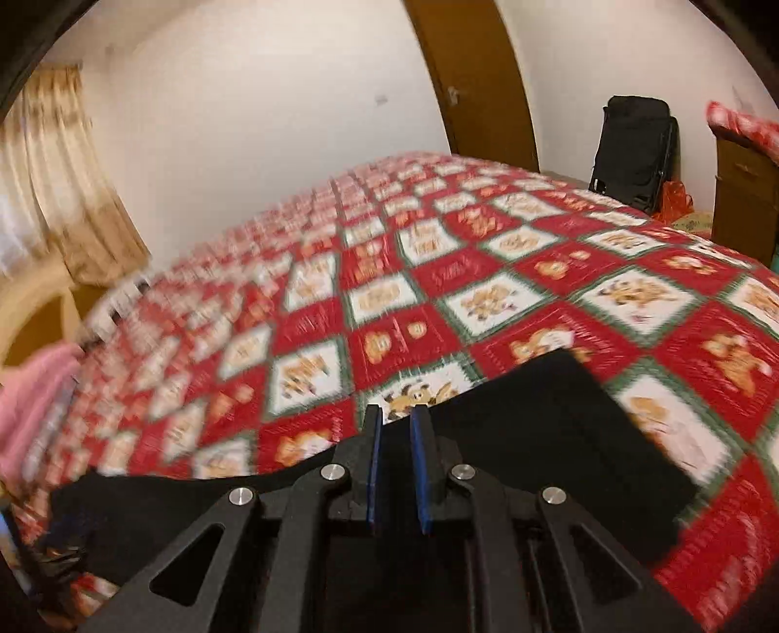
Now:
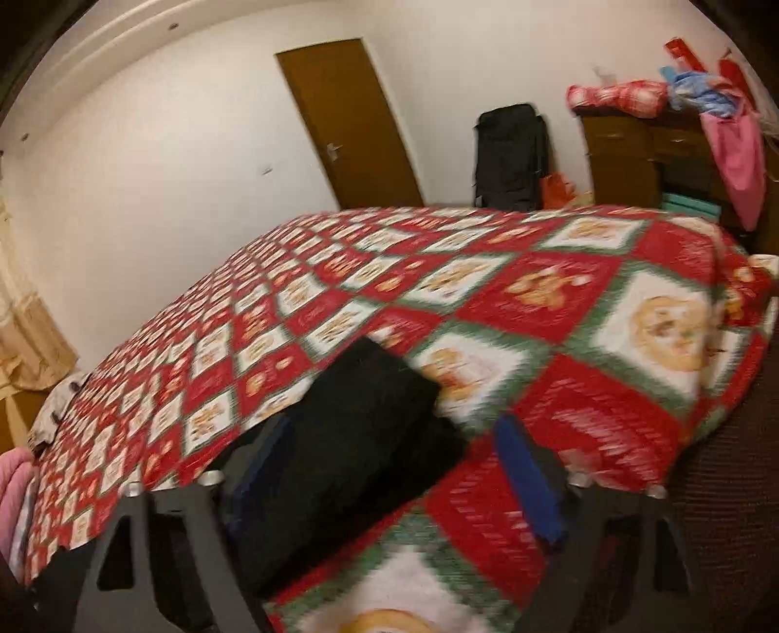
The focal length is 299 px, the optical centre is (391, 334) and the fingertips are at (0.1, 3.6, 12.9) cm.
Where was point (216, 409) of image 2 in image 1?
[320, 365]
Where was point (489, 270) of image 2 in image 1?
[679, 307]
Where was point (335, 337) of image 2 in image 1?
[489, 316]
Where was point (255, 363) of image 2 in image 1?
[375, 317]
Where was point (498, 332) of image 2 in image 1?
[703, 403]
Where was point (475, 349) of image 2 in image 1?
[682, 416]
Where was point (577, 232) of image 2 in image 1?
[755, 298]
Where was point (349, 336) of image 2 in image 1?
[511, 323]
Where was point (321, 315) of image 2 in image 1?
[461, 278]
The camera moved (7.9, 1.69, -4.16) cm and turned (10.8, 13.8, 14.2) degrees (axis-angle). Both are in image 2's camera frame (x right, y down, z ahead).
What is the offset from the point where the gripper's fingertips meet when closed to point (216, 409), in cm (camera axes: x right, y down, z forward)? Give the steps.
Match in image 1: (320, 365)
Lens distortion: too large to triangulate
Depth by eye ≈ 28.3 cm
Right of the camera ≈ -19.5 cm
Down from the camera ≈ 8.3 cm
Offset = (right, down, depth) - fingertips = (-19.5, 8.3, 28.3) - (0.1, 3.6, 12.9) = (-19.6, 4.7, 15.4) cm
Between the fingers? no
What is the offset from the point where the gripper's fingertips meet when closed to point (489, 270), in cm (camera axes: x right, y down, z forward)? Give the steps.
Match in image 1: (679, 307)
Lens distortion: too large to triangulate
Depth by eye ≈ 23.7 cm
Right of the camera ≈ 8.2 cm
Down from the camera ≈ -5.3 cm
Offset = (right, down, depth) - fingertips = (8.2, -5.3, 23.7) - (0.1, 3.6, 12.9) = (8.1, -8.9, 10.8) cm
Between the fingers? no
